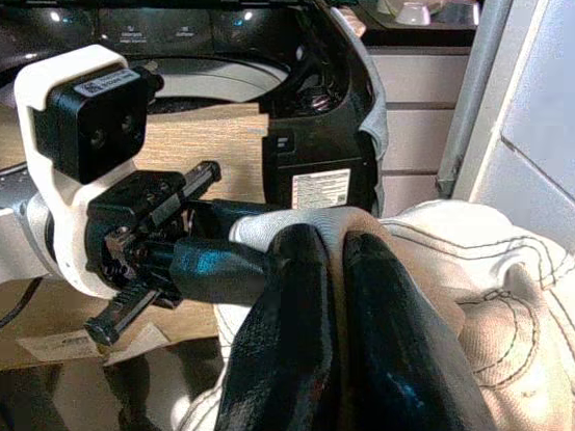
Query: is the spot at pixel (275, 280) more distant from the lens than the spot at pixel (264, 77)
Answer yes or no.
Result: no
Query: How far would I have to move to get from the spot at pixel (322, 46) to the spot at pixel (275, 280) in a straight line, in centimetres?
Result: about 51.2cm
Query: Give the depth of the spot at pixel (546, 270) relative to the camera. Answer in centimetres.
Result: about 15.2cm
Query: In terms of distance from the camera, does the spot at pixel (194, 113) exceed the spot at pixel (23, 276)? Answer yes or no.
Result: yes
